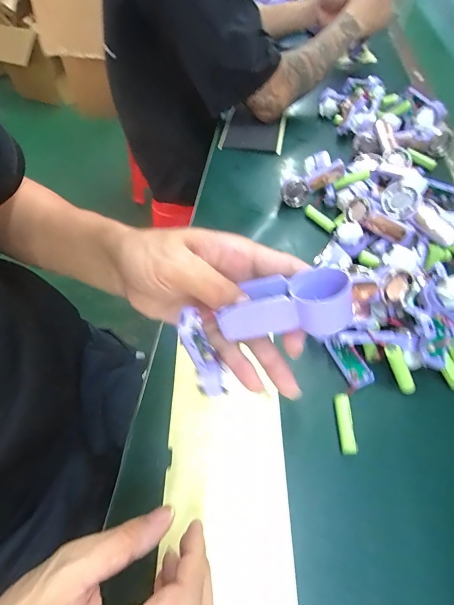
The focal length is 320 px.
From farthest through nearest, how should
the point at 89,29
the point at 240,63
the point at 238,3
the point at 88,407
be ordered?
1. the point at 89,29
2. the point at 240,63
3. the point at 238,3
4. the point at 88,407

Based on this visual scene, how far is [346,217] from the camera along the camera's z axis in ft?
1.382

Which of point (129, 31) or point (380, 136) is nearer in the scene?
point (380, 136)

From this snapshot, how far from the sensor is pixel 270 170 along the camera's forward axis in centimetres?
54.7

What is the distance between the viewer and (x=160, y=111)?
70.3 centimetres

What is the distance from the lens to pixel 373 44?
792 millimetres

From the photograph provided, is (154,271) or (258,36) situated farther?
(258,36)

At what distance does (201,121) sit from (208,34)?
0.514 ft

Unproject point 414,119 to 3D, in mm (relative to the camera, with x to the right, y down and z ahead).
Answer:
(322, -315, 541)

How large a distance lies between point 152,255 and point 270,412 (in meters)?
0.187

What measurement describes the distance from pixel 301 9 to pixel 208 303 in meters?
1.043

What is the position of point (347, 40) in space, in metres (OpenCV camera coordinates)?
(0.231, -0.504, 0.606)

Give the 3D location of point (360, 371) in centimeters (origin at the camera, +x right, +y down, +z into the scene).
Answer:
(13.9, 7.2, 32.6)

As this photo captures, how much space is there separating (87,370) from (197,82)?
552 millimetres

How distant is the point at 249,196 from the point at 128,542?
19.13 inches

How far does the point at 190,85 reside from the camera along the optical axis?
609 mm

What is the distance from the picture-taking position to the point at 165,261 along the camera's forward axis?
7.98 inches

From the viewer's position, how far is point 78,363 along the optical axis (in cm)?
38.7

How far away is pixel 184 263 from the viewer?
0.203 m

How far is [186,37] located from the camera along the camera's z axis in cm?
53.9

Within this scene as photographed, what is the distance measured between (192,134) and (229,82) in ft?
0.501

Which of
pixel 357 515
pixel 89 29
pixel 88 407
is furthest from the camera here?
pixel 89 29
